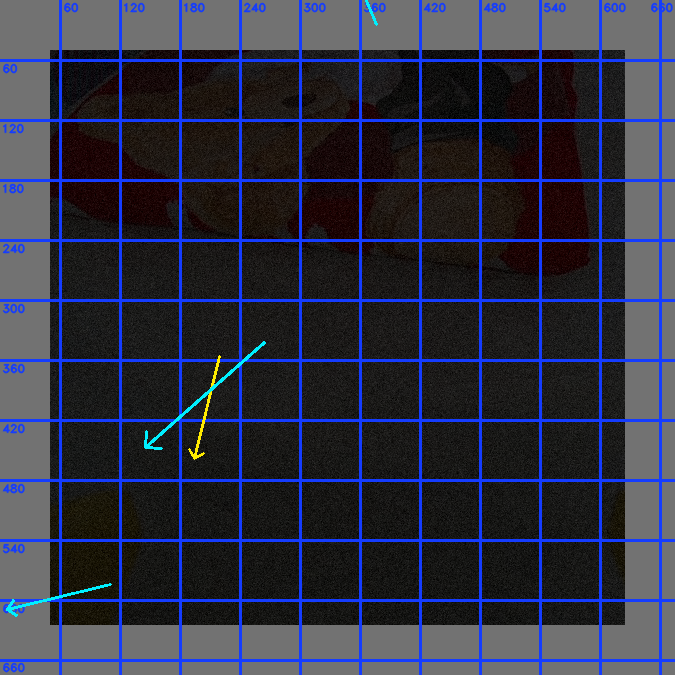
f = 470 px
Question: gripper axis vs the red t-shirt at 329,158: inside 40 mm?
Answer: no

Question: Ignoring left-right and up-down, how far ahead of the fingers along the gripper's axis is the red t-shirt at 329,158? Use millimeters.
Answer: 142 mm

